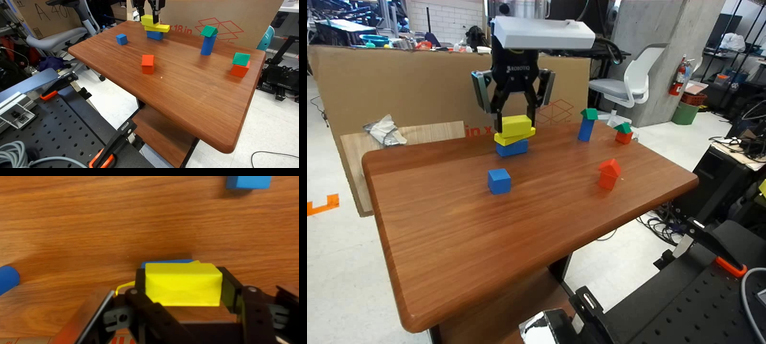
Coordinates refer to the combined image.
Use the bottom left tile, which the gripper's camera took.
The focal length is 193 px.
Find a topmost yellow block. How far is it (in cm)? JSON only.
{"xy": [183, 286], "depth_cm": 15.3}
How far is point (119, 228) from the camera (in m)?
0.224
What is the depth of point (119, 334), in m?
0.279
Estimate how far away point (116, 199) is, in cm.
21.4
